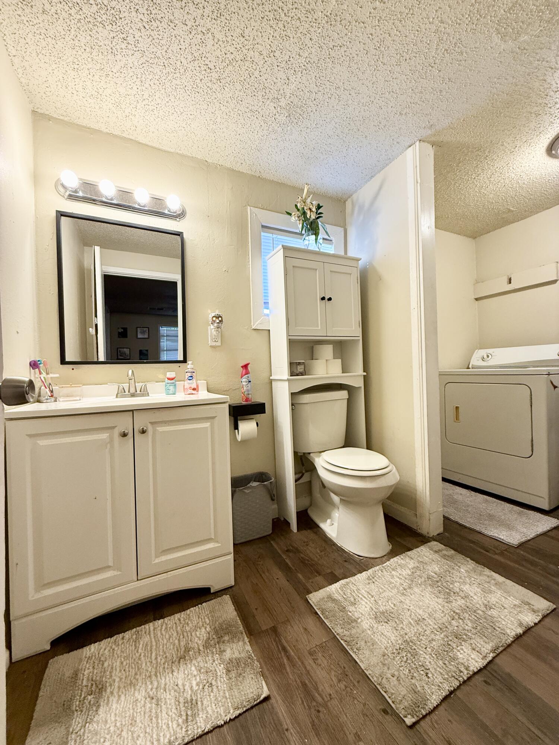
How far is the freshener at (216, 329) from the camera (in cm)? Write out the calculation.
Opposite edges: (216, 312), (215, 346)
Physical span ≈ 20.6 cm
Span in the image = √((216 − 215)² + (346 − 312)²) = 34 px
Focal length ≈ 300 px
Depth = focal length × physical span / span in the image = 300 × 20.6 / 34 = 181.8 cm
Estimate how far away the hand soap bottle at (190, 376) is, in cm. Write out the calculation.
Opposite edges: (191, 361), (191, 394)
Physical span ≈ 18.2 cm
Span in the image = 394 − 361 = 33 px
Depth = focal length × physical span / span in the image = 300 × 18.2 / 33 = 165.5 cm
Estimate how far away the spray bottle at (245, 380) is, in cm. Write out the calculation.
Opposite edges: (245, 363), (246, 403)
Physical span ≈ 24.0 cm
Span in the image = √((246 − 245)² + (403 − 363)²) = 40 px
Depth = focal length × physical span / span in the image = 300 × 24.0 / 40 = 180.0 cm
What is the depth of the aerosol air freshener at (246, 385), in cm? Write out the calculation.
Opposite edges: (245, 363), (247, 402)
Physical span ≈ 23.9 cm
Span in the image = √((247 − 245)² + (402 − 363)²) = 39 px
Depth = focal length × physical span / span in the image = 300 × 23.9 / 39 = 183.8 cm
